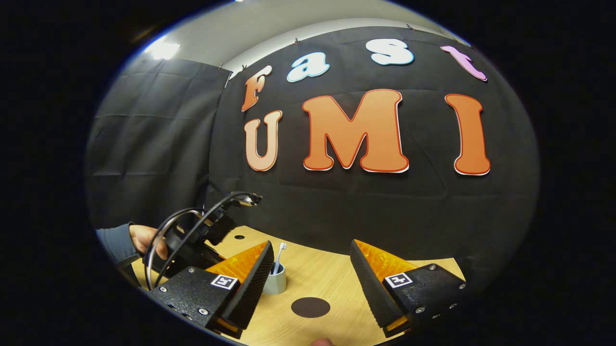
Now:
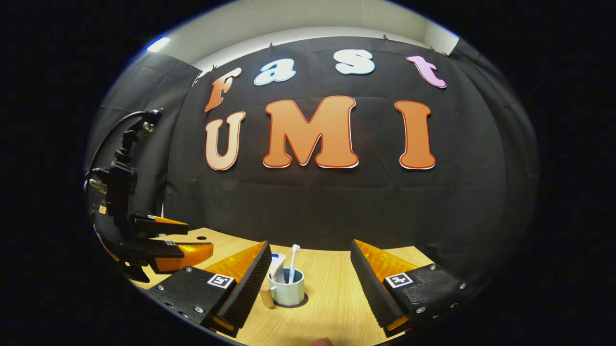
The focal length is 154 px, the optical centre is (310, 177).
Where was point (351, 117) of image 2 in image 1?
[398, 114]
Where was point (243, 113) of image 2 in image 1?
[280, 112]
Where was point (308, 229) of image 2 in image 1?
[348, 235]
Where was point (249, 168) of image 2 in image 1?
[289, 170]
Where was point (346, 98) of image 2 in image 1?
[390, 91]
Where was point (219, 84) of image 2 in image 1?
[252, 83]
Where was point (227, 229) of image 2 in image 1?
[267, 229]
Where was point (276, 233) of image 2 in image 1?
[317, 237]
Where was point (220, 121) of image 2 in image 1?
[258, 121]
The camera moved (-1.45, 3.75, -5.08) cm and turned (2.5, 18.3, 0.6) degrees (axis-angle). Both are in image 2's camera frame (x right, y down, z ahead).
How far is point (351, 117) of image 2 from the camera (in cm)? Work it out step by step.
Same point in image 1: (398, 114)
Lens distortion: too large to triangulate
Depth ~ 48.9 cm
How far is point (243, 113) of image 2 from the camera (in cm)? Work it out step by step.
Same point in image 1: (280, 112)
Lens distortion: too large to triangulate
Depth ~ 59.9 cm
